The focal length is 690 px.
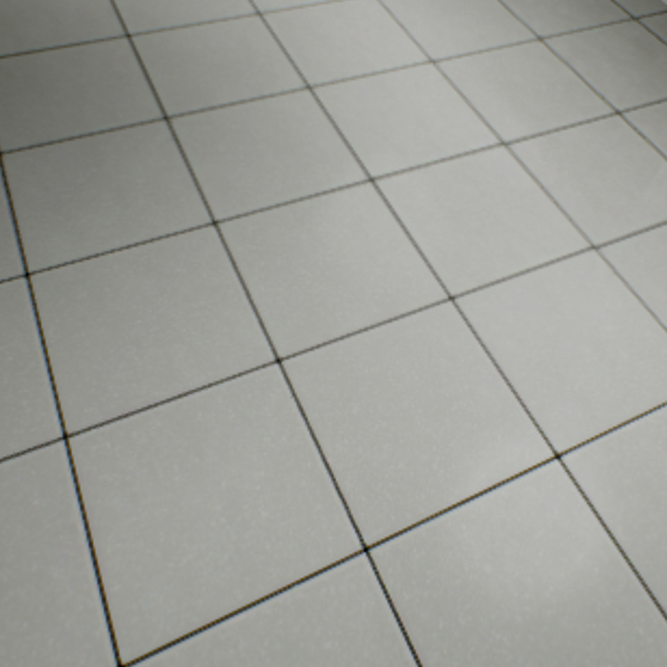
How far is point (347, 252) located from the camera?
1957 mm

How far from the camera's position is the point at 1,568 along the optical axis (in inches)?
57.9

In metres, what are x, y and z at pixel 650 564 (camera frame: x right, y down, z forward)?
(0.69, 0.49, 1.50)

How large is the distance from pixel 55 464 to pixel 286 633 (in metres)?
0.62

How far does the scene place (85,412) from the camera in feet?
5.45

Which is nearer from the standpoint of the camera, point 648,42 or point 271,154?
point 271,154

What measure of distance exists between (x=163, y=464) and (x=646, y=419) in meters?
1.15

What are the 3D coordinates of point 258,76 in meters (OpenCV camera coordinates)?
(-0.26, -0.91, 2.40)

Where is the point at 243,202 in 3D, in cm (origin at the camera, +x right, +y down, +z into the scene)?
(-26, -40, 205)

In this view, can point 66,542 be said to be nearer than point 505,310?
Yes

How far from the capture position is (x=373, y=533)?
1.52 metres

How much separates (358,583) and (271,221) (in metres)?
1.02

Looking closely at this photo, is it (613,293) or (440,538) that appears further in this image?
(613,293)

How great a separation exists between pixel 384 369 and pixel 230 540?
1.75 feet

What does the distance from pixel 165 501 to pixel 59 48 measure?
1.73 meters

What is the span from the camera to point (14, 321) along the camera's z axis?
179 cm

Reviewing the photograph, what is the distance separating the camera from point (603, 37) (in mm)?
2654

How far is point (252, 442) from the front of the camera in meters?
1.63

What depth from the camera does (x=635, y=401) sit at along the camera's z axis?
172 centimetres

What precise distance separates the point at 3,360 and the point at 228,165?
0.84 meters

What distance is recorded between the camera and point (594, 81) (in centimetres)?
248

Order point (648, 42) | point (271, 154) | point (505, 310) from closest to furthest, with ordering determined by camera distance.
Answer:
point (505, 310) → point (271, 154) → point (648, 42)

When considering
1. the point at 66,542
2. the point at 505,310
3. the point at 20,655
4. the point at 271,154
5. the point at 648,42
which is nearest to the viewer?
the point at 20,655
